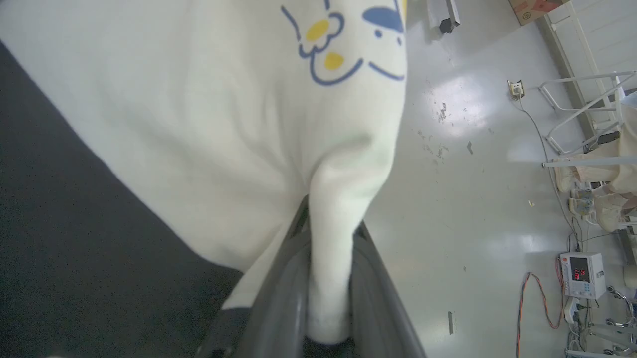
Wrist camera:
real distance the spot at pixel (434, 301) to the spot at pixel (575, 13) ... 2686 millimetres
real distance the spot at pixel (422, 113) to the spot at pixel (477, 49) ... 730 millimetres
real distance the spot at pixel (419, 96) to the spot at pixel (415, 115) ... 94 millimetres
